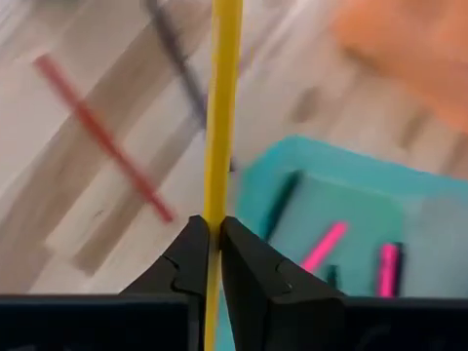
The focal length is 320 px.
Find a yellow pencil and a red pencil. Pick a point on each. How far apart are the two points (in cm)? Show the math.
Yellow pencil: at (219, 141), depth ≈ 9.2 cm
Red pencil: at (46, 64), depth ≈ 24.1 cm
Difference across the image ≈ 14.2 cm
Depth difference = 24.1 − 9.2 = 14.9 cm
Straight-line distance = √(difference across the image² + depth difference²) = √(14.2² + 14.9²) = 20.6 cm
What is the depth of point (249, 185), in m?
0.270
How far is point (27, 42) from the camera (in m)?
0.239
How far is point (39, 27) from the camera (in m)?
0.242
